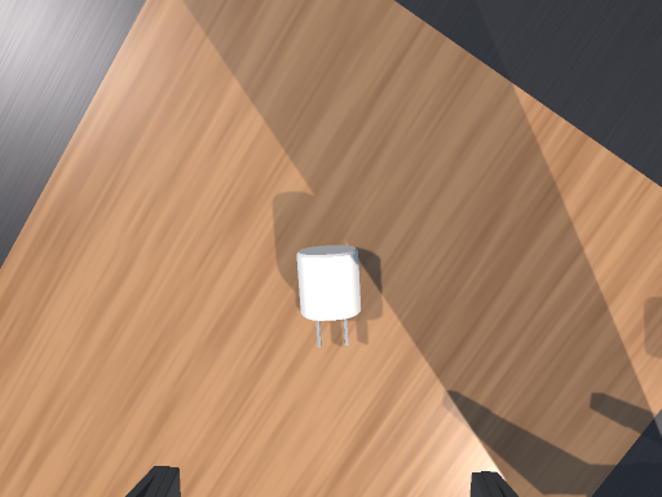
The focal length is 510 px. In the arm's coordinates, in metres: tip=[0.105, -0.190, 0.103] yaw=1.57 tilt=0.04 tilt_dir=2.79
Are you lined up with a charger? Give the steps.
Charger: at (329, 284)
Spot straight below the gripper: (324, 319)
Gap right in the picture ≈ 0.002 m
Gap up in the picture ≈ 0.016 m
Picture right, in the arm's axes = (cos(yaw), sin(yaw)) = (cos(1.57), sin(1.57)) = (0.001, 1.000)
Picture up, in the arm's axes = (-sin(yaw), cos(yaw)) = (-1.000, 0.001)
Move = gap right × picture right + gap up × picture up = 0.002 × (0.001, 1.000) + 0.016 × (-1.000, 0.001) = (-0.016, 0.002) m
Target = tip + move = (0.105, -0.190) + (-0.016, 0.002) = (0.089, -0.188) m
Length of the move = √((-0.016)² + 0.002²) = 0.016 m
Lined up (within 0.02 m)? 0.016 < 0.02, so yes
